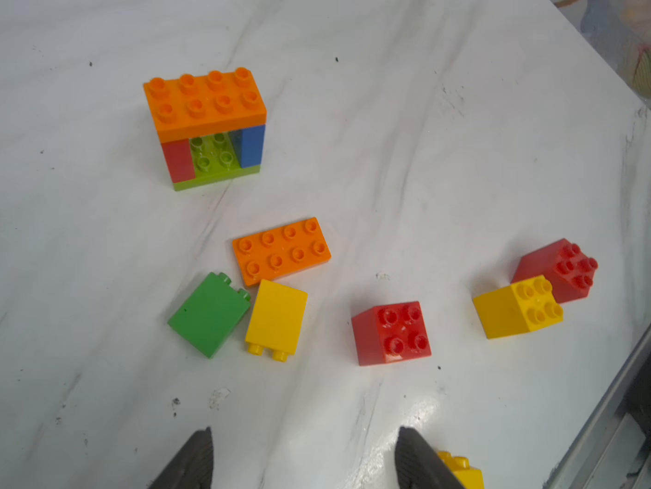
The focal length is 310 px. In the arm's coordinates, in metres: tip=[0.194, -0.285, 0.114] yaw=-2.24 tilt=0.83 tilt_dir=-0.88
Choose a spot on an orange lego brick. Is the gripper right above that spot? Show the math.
Orange lego brick: at (216, 103)
Where the gripper would land: (268, 418)
Offset right in the picture ≈ -0.043 m
Offset up in the picture ≈ 0.157 m
Picture right, in the arm's axes = (cos(yaw), sin(yaw)) = (cos(-2.24), sin(-2.24)) = (-0.620, -0.784)
Picture up, in the arm's axes = (-sin(yaw), cos(yaw)) = (0.784, -0.620)
Move = offset right × picture right + offset up × picture up = -0.043 × (-0.620, -0.784) + 0.157 × (0.784, -0.620) = (0.150, -0.064) m
Goal = tip + move = (0.194, -0.285) + (0.150, -0.064) = (0.344, -0.349) m
Distance to move = √(0.150² + (-0.064)²) = 0.163 m
Lined up (within 0.02 m)? 0.163 ≥ 0.02, so no
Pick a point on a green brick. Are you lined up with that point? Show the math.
Green brick: at (213, 309)
Where the gripper would land: (268, 418)
Offset right in the picture ≈ -0.037 m
Offset up in the picture ≈ 0.057 m
Picture right, in the arm's axes = (cos(yaw), sin(yaw)) = (cos(-2.24), sin(-2.24)) = (-0.620, -0.784)
Picture up, in the arm's axes = (-sin(yaw), cos(yaw)) = (0.784, -0.620)
Move = offset right × picture right + offset up × picture up = -0.037 × (-0.620, -0.784) + 0.057 × (0.784, -0.620) = (0.068, -0.006) m
Goal = tip + move = (0.194, -0.285) + (0.068, -0.006) = (0.262, -0.291) m
Distance to move = √(0.068² + (-0.006)²) = 0.068 m
Lined up (within 0.02 m)? 0.068 ≥ 0.02, so no
